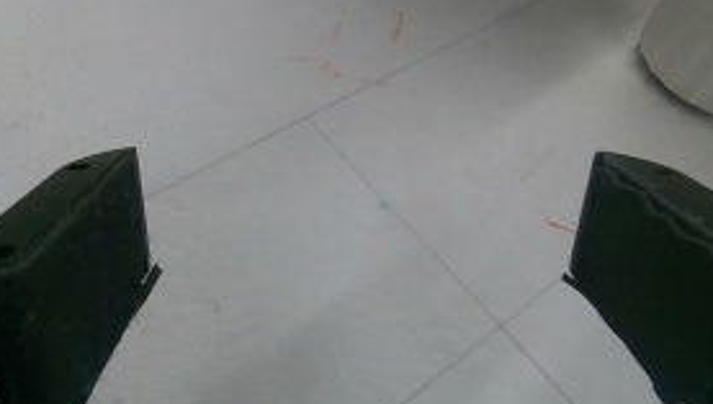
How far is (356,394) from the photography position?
0.465 ft

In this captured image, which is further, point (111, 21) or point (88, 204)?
point (111, 21)

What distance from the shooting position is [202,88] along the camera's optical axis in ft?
0.641

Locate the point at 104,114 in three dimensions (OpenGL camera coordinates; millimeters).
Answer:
(-84, 29, -184)

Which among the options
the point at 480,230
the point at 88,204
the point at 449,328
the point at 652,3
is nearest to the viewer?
the point at 88,204

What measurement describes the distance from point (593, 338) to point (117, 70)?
178mm

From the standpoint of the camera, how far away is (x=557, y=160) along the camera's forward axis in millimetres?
196

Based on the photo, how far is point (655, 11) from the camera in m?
0.216

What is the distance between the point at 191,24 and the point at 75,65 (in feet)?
0.149

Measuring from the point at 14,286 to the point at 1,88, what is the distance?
15.4 centimetres

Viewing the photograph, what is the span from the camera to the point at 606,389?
0.151m

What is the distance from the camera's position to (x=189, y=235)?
0.530 ft

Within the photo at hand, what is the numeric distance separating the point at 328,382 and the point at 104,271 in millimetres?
76

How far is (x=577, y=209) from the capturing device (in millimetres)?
185

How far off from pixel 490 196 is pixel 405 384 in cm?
7.0

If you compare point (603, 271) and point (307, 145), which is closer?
point (603, 271)

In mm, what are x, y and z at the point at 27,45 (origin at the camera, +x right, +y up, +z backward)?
(-119, 57, -198)

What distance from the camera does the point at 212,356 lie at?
0.142 metres

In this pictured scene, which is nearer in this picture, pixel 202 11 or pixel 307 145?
pixel 307 145

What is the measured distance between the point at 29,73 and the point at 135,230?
0.432ft

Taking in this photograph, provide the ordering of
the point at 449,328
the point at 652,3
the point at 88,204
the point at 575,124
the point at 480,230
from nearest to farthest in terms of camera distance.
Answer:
the point at 88,204 < the point at 449,328 < the point at 480,230 < the point at 575,124 < the point at 652,3

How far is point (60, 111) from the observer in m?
0.183

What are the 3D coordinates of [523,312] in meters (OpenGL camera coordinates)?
(0.048, -0.032, -0.162)
